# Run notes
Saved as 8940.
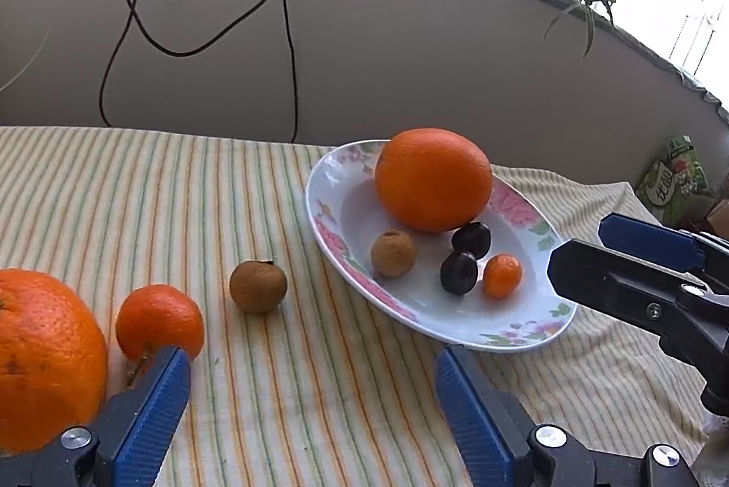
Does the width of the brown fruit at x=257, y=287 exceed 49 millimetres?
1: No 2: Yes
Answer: 1
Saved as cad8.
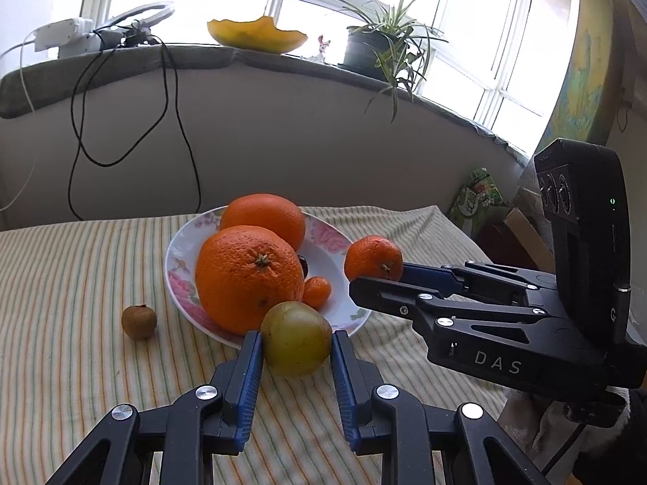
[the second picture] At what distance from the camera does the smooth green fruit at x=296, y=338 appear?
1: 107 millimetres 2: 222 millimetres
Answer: 1
